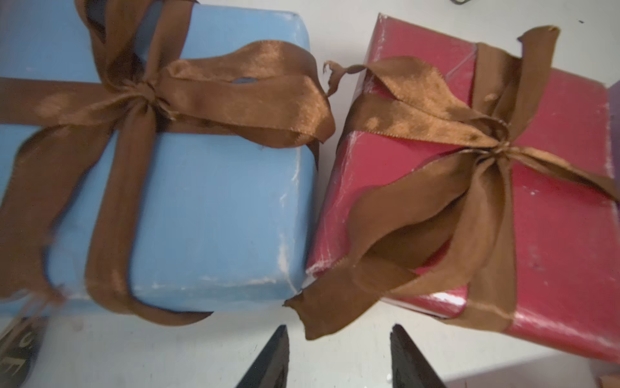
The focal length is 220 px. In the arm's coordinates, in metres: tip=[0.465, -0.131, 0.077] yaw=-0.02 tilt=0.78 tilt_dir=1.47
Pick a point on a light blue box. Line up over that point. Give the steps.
Light blue box: at (215, 202)
Where the gripper would land: (323, 326)
Error right in the picture ~ -0.047 m
Error up in the picture ~ 0.048 m
Picture right, in the arm's axes = (cos(yaw), sin(yaw)) = (cos(-0.02), sin(-0.02)) = (1.000, -0.020)
Picture up, in the arm's axes = (-sin(yaw), cos(yaw)) = (0.020, 1.000)
Move = error right * picture right + error up * picture up = -0.047 * (1.000, -0.020) + 0.048 * (0.020, 1.000) = (-0.046, 0.049) m
Goal = tip + move = (0.465, -0.131) + (-0.046, 0.049) = (0.419, -0.082) m
Length of the move = sqrt((-0.046)**2 + 0.049**2) = 0.067 m
Lined up before moving (within 0.02 m)? 0.067 >= 0.02, so no
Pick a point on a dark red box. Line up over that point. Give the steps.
Dark red box: at (553, 235)
Where the gripper would land: (323, 326)
Error right in the picture ~ 0.100 m
Error up in the picture ~ 0.035 m
Picture right, in the arm's axes = (cos(yaw), sin(yaw)) = (cos(-0.02), sin(-0.02)) = (1.000, -0.020)
Picture up, in the arm's axes = (-sin(yaw), cos(yaw)) = (0.020, 1.000)
Move = error right * picture right + error up * picture up = 0.100 * (1.000, -0.020) + 0.035 * (0.020, 1.000) = (0.101, 0.033) m
Goal = tip + move = (0.465, -0.131) + (0.101, 0.033) = (0.566, -0.098) m
Length of the move = sqrt(0.101**2 + 0.033**2) = 0.106 m
Lined up before moving (within 0.02 m)? 0.106 >= 0.02, so no
